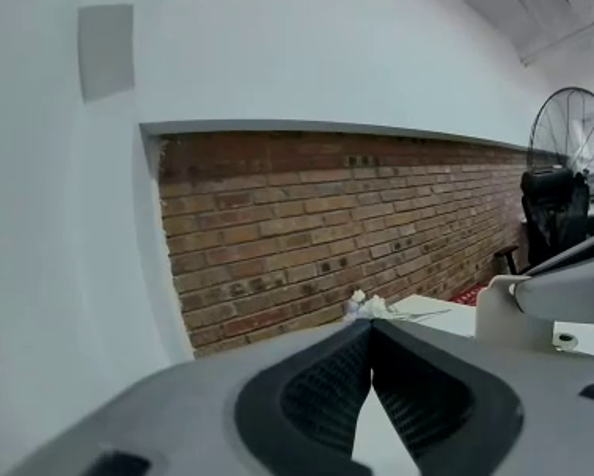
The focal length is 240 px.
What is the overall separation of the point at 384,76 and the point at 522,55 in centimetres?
334.6

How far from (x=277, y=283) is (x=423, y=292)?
715mm

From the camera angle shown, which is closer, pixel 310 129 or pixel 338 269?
pixel 310 129

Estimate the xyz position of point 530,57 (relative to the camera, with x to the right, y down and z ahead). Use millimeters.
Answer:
(3108, -2540, 1650)

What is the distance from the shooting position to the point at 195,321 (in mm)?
765

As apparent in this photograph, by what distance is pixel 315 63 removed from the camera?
746 millimetres

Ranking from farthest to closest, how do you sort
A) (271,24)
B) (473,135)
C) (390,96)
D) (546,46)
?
(546,46) → (473,135) → (390,96) → (271,24)

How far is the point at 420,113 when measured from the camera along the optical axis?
3.002 feet

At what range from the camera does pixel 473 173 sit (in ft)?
4.104

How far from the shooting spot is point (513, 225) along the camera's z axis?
4.590ft

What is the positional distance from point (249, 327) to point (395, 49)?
1386 mm

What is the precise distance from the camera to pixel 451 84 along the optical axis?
1.028 m

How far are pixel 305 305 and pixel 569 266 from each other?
83.5cm

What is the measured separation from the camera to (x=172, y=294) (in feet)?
2.403

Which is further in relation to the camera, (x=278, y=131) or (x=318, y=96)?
(x=278, y=131)

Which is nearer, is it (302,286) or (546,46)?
(302,286)

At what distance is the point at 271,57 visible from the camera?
2.276 feet

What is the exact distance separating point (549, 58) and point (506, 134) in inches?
123.85

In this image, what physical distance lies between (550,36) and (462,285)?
12.965 ft

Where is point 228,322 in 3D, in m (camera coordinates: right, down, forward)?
(-0.230, 0.277, 0.796)

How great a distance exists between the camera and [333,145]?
0.935 m

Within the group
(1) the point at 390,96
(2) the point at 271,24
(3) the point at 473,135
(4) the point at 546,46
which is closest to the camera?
(2) the point at 271,24

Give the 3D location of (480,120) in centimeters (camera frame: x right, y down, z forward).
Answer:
(116.4, -77.0, 111.3)
